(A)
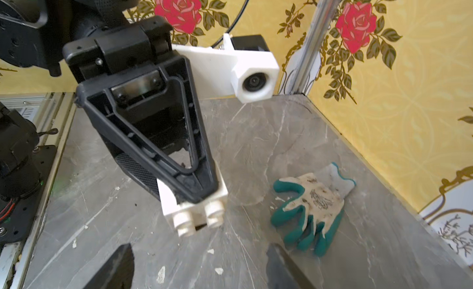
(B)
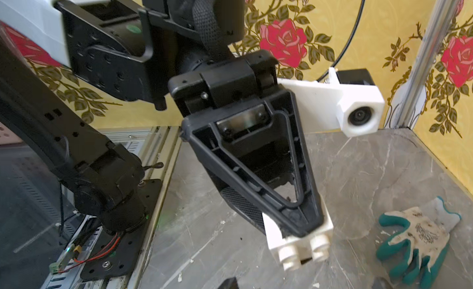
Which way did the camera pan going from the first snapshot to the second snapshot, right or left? Left.
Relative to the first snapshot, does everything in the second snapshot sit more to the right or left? Right.
